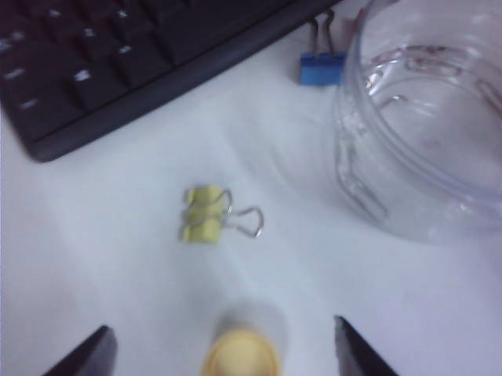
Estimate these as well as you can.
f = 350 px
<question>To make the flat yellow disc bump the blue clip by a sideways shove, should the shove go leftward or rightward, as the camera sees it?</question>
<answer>Rightward</answer>
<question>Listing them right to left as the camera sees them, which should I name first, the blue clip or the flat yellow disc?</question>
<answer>The blue clip</answer>
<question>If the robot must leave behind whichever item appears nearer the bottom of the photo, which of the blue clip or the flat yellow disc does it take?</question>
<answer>The blue clip</answer>
